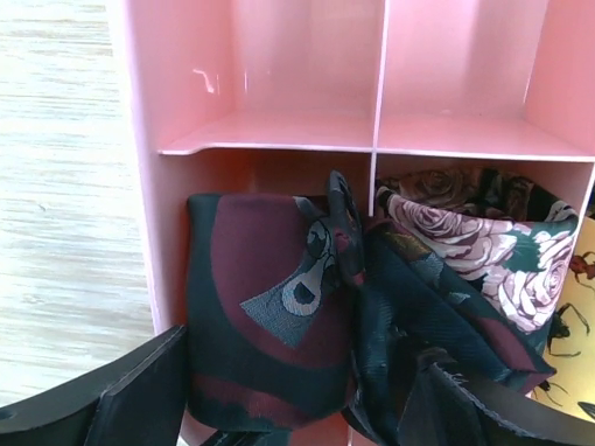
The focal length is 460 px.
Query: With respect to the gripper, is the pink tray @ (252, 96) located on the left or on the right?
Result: The pink tray @ (252, 96)? left.
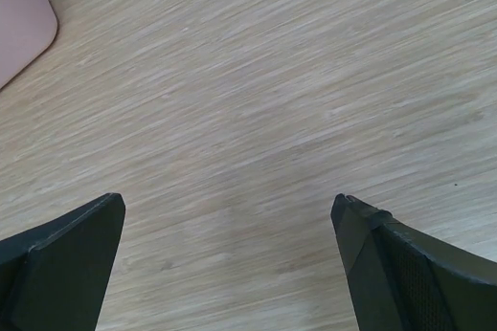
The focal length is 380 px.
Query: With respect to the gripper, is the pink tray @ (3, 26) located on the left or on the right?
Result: The pink tray @ (3, 26)? left.
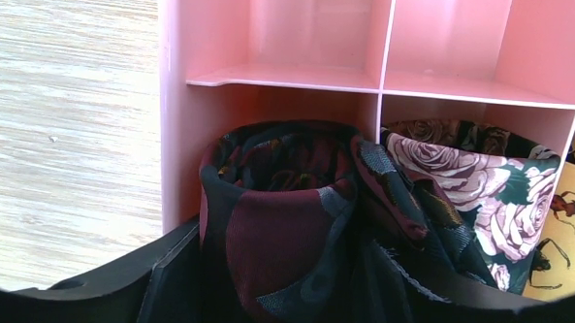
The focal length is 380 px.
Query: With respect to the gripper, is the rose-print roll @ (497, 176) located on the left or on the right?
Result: The rose-print roll @ (497, 176)? right.
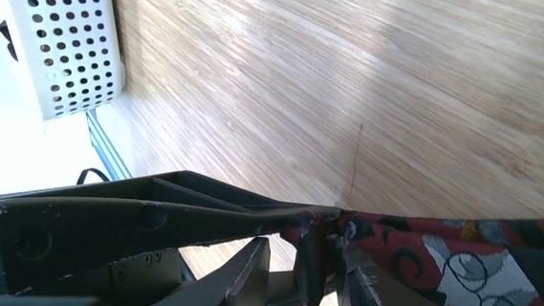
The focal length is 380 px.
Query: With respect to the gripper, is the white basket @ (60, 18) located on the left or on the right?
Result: The white basket @ (60, 18)? left.
